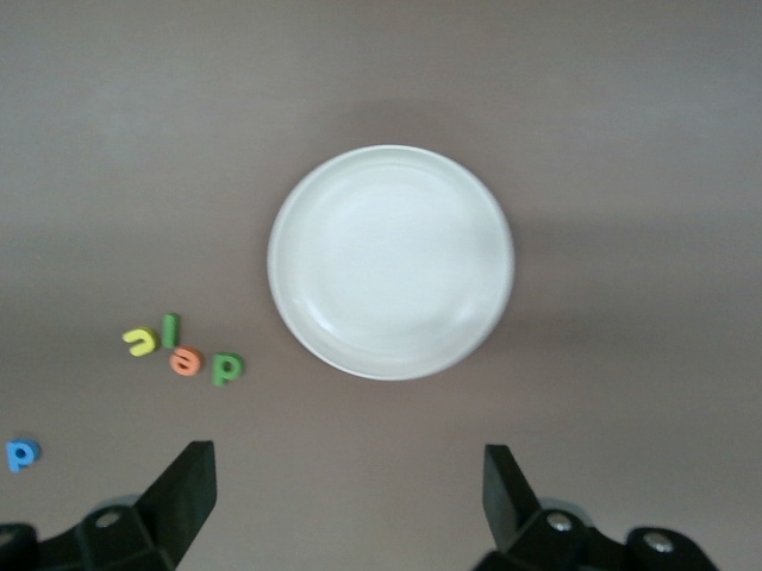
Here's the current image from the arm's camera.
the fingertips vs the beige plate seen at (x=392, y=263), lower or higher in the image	lower
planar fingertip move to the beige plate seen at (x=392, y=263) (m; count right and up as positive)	(+0.020, +0.053)
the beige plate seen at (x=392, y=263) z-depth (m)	0.398
